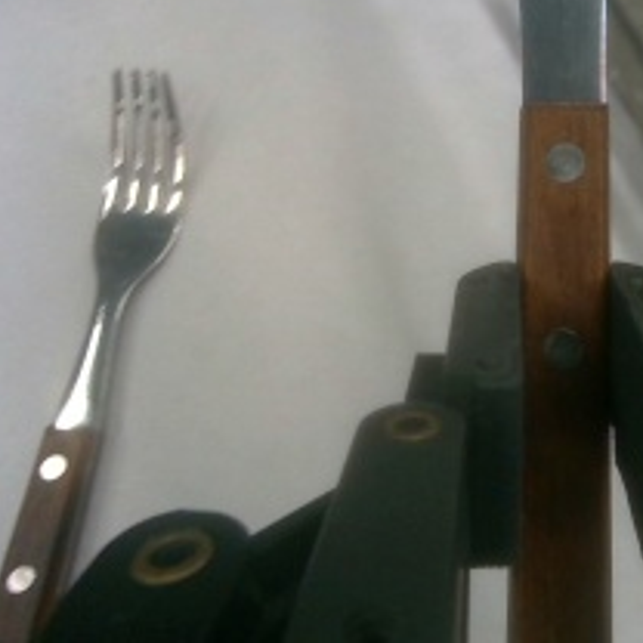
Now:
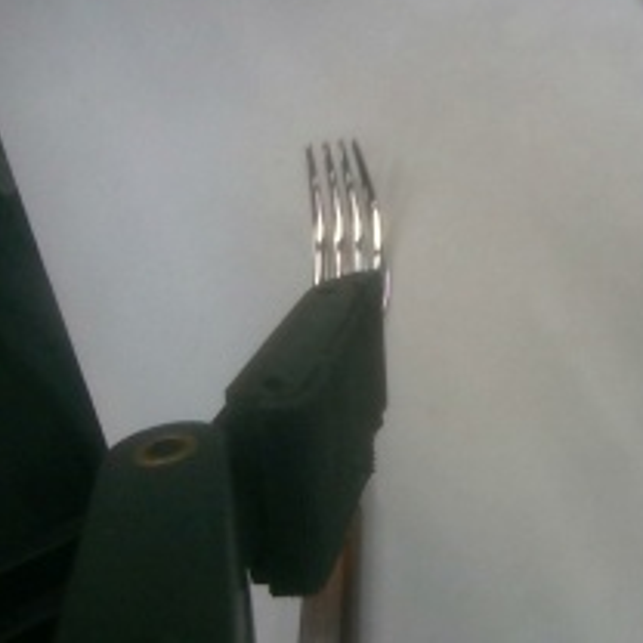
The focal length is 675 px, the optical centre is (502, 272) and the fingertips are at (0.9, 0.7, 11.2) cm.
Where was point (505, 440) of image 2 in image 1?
[264, 390]
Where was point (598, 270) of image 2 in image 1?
[386, 244]
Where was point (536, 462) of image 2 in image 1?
[290, 414]
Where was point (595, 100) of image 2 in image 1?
[418, 85]
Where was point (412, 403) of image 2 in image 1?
[178, 341]
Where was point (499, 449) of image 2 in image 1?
[256, 398]
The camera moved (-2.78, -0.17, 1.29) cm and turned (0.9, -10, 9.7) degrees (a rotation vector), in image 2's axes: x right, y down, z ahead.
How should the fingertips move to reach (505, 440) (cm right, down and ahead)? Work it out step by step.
Match in image 1: (264, 390)
Lens distortion: small
Corrected for the turn = (264, 390) rotated by (-0.9, 10, -9.7) degrees = (412, 423)
Disparity in x = 412 - 505 = -93 px
Pixels from centre = 412 - 502 = -90 px
Depth = (focal length * move right - pixels from centre * move ahead) / disparity = (675 * (-2.78) - (-90) * 1.29) / (-93) = (-1876.5 - (-116.1)) / (-93) = -1760.4 / (-93) = 18.9 cm
Right of the camera = (x - centre x) * depth / focal length = (505 - 502) * 18.9 / 675 = 0.1 cm
Down from the camera = (y - centre y) * depth / focal length = (440 - 272) * 18.9 / 675 = 4.7 cm
Offset = (right, down, depth) - fingertips = (0.1, 4.7, 18.9) - (0.9, 0.7, 11.2) = (-0.8, 4.0, 7.7) cm
Between the fingers? no
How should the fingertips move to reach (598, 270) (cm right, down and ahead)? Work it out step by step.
Match in image 1: (386, 244)
Lens distortion: small
Corrected for the turn = (386, 244) rotated by (-0.9, 10, -9.7) degrees = (502, 265)
Disparity in x = 502 - 598 = -96 px
Pixels from centre = 502 - 502 = 0 px
Depth = (focal length * move right - pixels from centre * move ahead) / disparity = (675 * (-2.78) - 0 * 1.29) / (-96) = (-1876.5 - 0) / (-96) = -1876.5 / (-96) = 19.5 cm
Right of the camera = (x - centre x) * depth / focal length = (598 - 502) * 19.5 / 675 = 2.8 cm
Down from the camera = (y - centre y) * depth / focal length = (270 - 272) * 19.5 / 675 = -0.1 cm
Offset = (right, down, depth) - fingertips = (2.8, -0.1, 19.5) - (0.9, 0.7, 11.2) = (1.9, -0.8, 8.3) cm
Between the fingers? no
